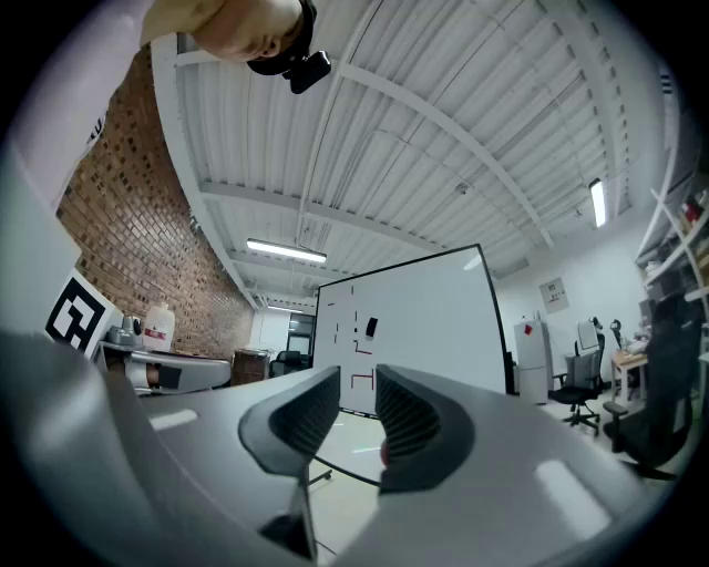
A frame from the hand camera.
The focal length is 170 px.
1. What's the z-distance of the point at (470, 256) from the camera?
a. 0.80 metres
b. 1.55 metres
a. 0.80 metres
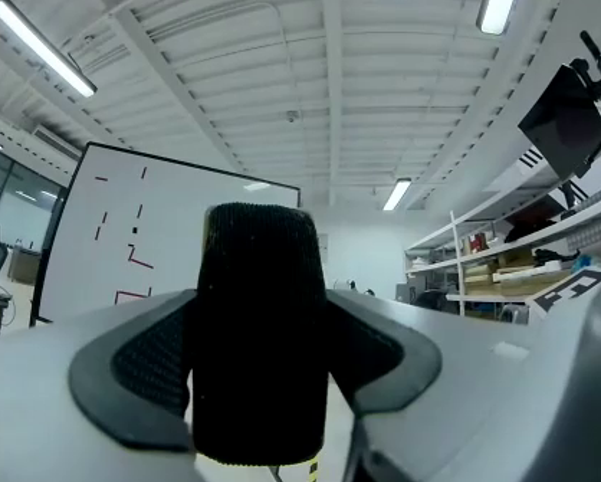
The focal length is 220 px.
2. What's the z-distance of the point at (177, 284) from the camera?
a. 0.48 metres
b. 0.88 metres
b. 0.88 metres
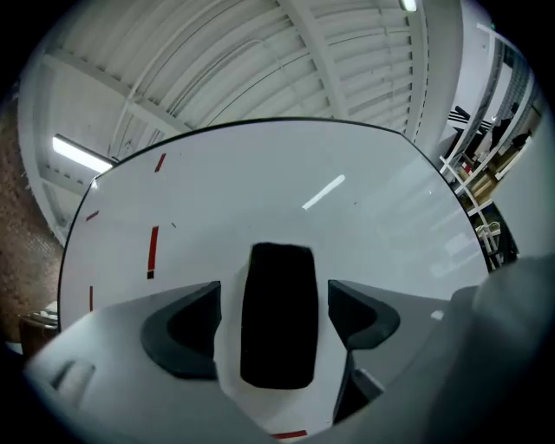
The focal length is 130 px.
3. What's the z-distance of the point at (209, 251) from the camera?
a. 0.09 metres
b. 0.13 metres
c. 0.31 metres
d. 0.20 metres
b. 0.13 metres
